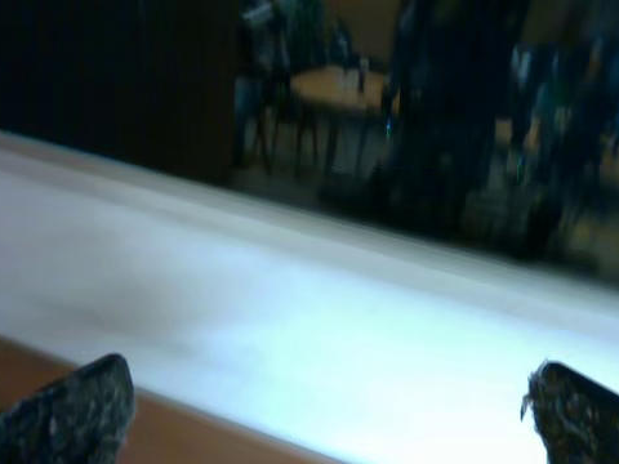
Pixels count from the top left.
(1) Find the distance between the spot at pixel (x=17, y=276) and the spot at pixel (x=237, y=261). Answer in metres. Return JSON.
Solution: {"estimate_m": 0.419}
(2) What's the z-distance of the spot at pixel (x=44, y=444) from the camera? Answer in metres. Return JSON.
Solution: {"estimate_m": 0.070}
(3) Tell me which of the spot at pixel (x=114, y=31) and the spot at pixel (x=494, y=340) is more distant from the lens. Return JSON.
Solution: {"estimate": "spot at pixel (x=114, y=31)"}
(4) Looking at this photo, is the spot at pixel (x=17, y=276) farther from the camera than the spot at pixel (x=237, y=261)? Return JSON.
Solution: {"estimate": true}
(5) distance camera the spot at pixel (x=9, y=45)
Answer in metres. Return JSON.
Solution: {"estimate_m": 0.656}
(6) Along the viewing direction, how far away is the spot at pixel (x=246, y=374)? Answer in metres. Return JSON.
Solution: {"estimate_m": 0.627}
